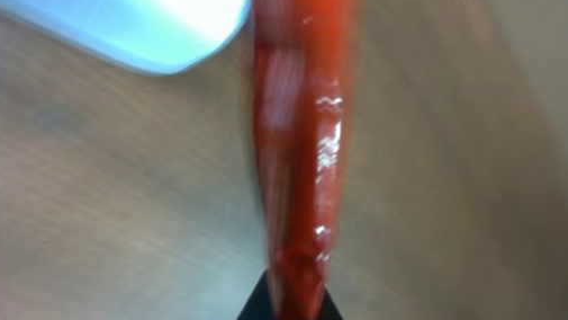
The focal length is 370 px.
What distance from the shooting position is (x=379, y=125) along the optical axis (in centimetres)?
22.1

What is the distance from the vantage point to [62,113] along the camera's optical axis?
0.416ft

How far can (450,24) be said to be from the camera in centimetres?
24.8

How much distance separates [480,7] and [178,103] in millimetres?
241

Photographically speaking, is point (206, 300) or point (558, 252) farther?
point (558, 252)

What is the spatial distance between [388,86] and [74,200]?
17.5cm

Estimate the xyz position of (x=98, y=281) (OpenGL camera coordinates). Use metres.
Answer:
(-0.072, -0.047, -0.142)

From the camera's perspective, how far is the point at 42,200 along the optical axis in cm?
12.7

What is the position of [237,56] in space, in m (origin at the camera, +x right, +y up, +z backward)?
(-0.020, 0.046, -0.161)

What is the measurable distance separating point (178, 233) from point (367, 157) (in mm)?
118

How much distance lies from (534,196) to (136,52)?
0.414m

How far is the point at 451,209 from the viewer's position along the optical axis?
285mm

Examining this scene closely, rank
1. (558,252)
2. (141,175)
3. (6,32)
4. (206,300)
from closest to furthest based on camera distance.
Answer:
(6,32)
(141,175)
(206,300)
(558,252)

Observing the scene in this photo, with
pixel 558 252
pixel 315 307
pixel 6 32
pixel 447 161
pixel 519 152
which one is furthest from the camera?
pixel 558 252

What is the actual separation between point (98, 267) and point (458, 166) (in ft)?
0.829

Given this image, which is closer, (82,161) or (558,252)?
(82,161)

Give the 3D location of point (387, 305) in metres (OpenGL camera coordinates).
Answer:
(0.072, -0.102, -0.255)

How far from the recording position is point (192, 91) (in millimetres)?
152

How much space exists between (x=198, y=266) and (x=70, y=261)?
0.051m

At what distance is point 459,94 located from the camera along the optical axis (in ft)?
0.878

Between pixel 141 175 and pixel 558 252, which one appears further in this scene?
pixel 558 252

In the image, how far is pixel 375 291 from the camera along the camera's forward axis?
243 mm

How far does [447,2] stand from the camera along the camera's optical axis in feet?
0.795
